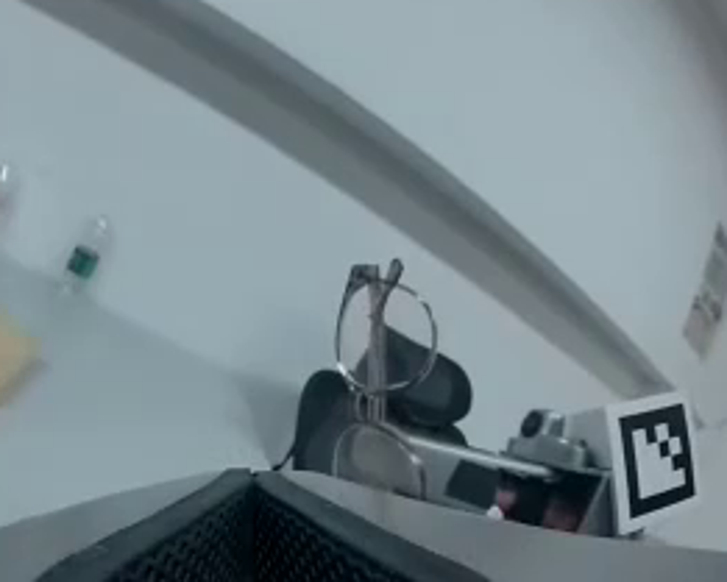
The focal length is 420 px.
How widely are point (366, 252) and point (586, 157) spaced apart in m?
0.76

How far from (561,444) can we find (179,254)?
90.4 cm

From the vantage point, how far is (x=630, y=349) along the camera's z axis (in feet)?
5.30

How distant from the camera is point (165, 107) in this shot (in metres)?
0.85

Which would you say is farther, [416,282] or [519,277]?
[519,277]

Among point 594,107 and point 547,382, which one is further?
point 547,382

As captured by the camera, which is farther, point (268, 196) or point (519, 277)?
point (519, 277)

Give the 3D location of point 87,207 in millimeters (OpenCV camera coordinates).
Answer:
(-625, -194, 815)

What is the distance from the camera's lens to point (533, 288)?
4.775 feet

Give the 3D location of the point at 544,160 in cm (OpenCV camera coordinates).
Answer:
(52.4, -36.0, 118.4)

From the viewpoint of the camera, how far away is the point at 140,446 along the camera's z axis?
484 mm

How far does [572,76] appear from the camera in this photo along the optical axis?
1195 mm

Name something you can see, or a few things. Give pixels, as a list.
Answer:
- held glasses [377, 352]

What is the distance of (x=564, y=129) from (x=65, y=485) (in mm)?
1412

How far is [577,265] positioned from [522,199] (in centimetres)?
32.4

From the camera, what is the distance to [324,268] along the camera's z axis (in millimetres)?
1111

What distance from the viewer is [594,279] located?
136.5cm

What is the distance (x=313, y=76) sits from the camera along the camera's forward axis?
2.852ft
